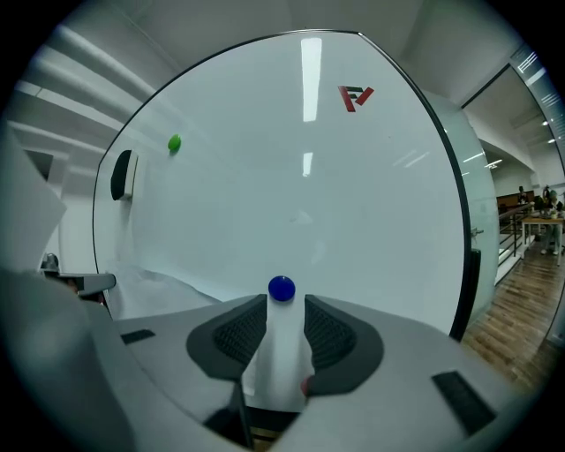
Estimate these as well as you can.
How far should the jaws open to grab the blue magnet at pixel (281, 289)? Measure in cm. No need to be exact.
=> 3 centimeters
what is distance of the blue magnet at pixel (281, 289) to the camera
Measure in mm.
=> 136 millimeters
